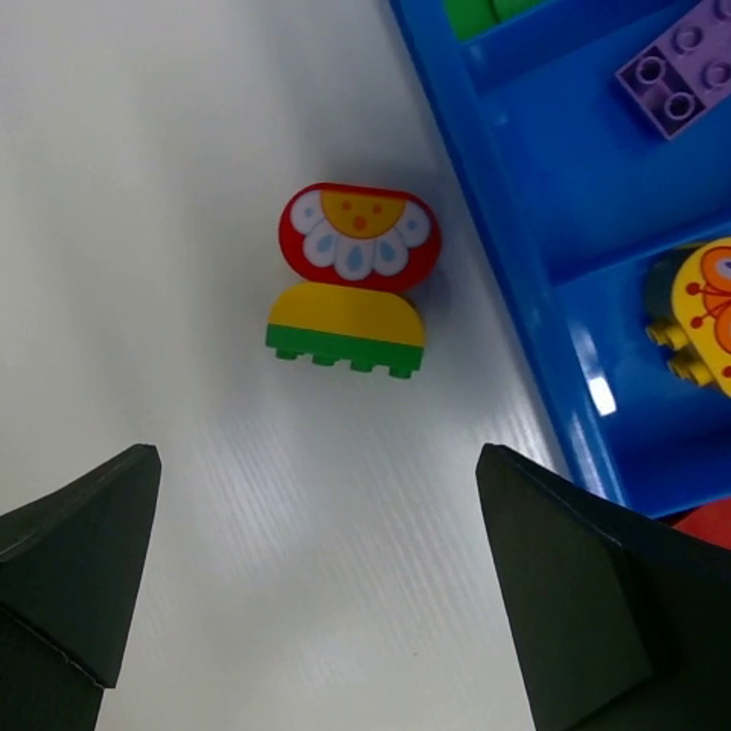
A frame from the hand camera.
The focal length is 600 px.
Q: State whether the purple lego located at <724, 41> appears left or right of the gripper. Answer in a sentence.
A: To center on the purple lego located at <724, 41>, the arm must translate right.
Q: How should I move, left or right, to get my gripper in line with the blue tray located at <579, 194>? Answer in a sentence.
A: From the hand's current position, the blue tray located at <579, 194> is to the right.
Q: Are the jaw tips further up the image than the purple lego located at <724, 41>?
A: No.
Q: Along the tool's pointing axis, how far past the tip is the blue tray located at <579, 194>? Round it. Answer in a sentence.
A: The blue tray located at <579, 194> lies ahead of the gripper tips, along the gripper axis, by 13cm.
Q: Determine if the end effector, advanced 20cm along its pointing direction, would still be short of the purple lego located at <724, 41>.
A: No
